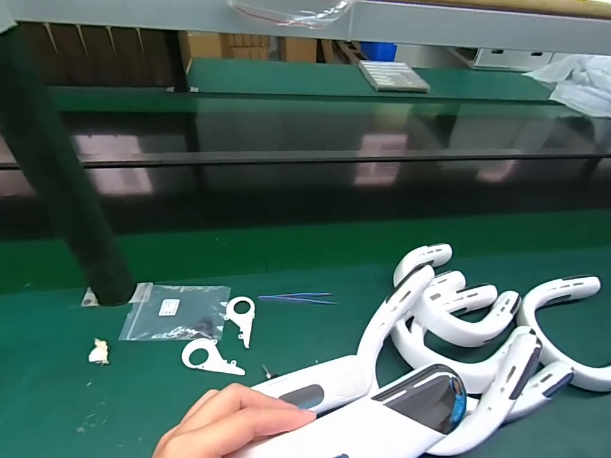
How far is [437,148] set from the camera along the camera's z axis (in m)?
2.244

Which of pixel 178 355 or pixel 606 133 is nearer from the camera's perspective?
pixel 178 355

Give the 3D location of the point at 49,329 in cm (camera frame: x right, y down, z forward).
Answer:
(-38.5, 15.3, 55.4)

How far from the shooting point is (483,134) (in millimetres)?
2106

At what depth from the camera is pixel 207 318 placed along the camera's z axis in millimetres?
574

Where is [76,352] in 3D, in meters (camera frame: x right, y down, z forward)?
(-0.328, 0.180, 0.527)

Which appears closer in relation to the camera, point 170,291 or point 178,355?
point 178,355

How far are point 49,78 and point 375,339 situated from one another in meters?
1.309

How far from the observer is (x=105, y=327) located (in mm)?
556

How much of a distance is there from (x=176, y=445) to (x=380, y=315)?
325 mm

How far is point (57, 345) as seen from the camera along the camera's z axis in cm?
53.6

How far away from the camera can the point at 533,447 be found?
44.8 centimetres

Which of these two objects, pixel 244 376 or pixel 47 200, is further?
pixel 244 376

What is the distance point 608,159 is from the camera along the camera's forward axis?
72.81 inches

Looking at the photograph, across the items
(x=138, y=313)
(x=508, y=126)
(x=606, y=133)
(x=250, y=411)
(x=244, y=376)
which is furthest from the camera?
(x=508, y=126)

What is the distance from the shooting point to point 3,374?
502 millimetres

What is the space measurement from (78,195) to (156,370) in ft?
0.849

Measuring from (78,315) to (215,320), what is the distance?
8.38 inches

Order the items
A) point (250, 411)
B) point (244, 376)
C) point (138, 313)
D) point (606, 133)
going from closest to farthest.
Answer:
point (250, 411), point (244, 376), point (138, 313), point (606, 133)

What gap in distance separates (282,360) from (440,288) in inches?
11.50

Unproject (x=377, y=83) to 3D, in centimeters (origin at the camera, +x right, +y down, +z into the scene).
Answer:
(30.8, -61.1, 143.7)

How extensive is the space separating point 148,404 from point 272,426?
1.041 ft

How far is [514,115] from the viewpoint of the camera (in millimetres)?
1911
